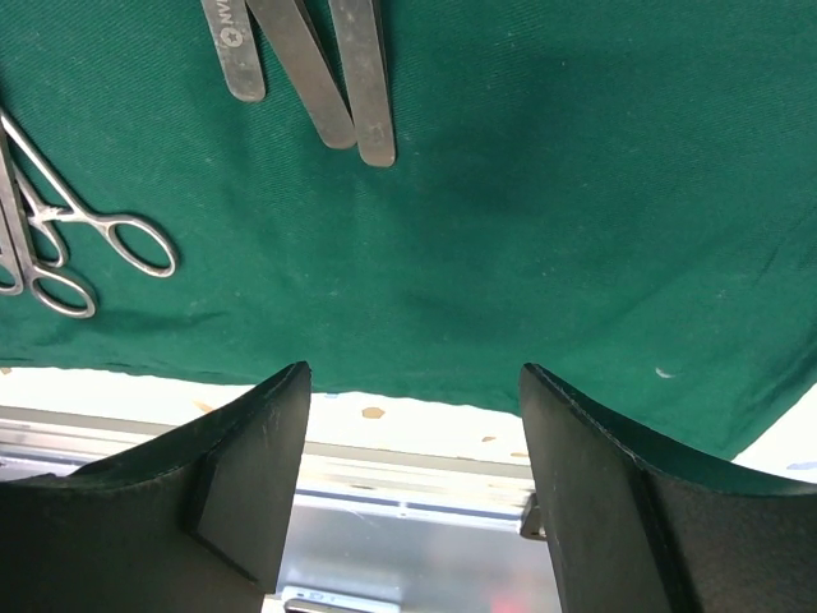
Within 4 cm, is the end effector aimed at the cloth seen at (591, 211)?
Nope.

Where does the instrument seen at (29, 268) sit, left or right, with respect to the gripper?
Left.

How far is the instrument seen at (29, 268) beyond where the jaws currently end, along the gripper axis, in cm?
5.7 cm.

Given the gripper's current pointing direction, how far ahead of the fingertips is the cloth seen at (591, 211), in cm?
3.4 cm.

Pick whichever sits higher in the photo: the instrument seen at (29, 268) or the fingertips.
The instrument seen at (29, 268).

